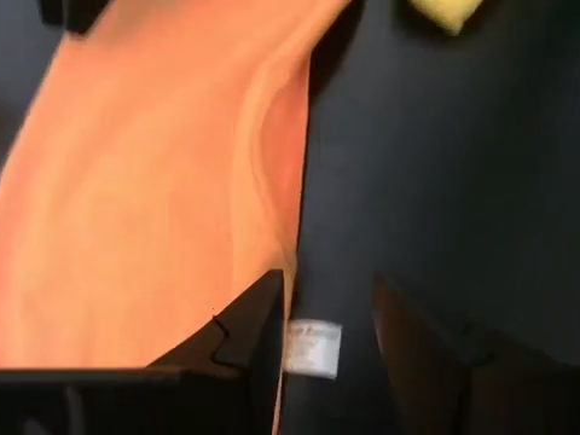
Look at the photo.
Which lies at the greater depth: the white label at (313, 347) or point (197, 220)? Tell me briefly.
Of the white label at (313, 347) and point (197, 220), the one sitting further away is point (197, 220).
When you look at this photo, can you tell me which of the two, point (185, 109) or point (448, 167), is positioned farther away from the camera that took it? Tell me briefly.
Comparing how far point (185, 109) and point (448, 167) are from the camera, the farther is point (185, 109).
Which has the lower depth value, point (83, 24) or point (388, 262)? Tell me briefly.
Looking at point (83, 24) and point (388, 262), the camera sits closer to point (388, 262).
What depth would a depth sensor at the camera report for point (40, 355) (cm)? No need to be exact. Tell me briefly.
The distance between the lens and point (40, 355) is 19 centimeters.
